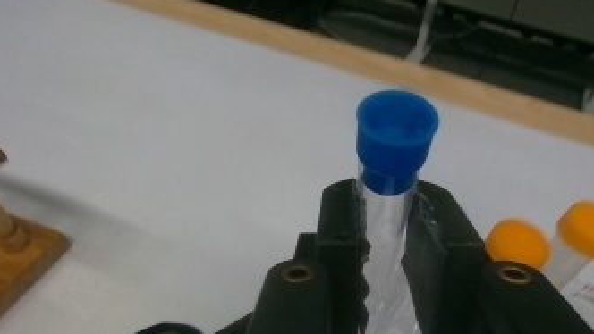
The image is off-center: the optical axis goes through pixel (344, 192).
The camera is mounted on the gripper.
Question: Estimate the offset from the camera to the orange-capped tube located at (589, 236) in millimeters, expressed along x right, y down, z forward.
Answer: 91, 17, 145

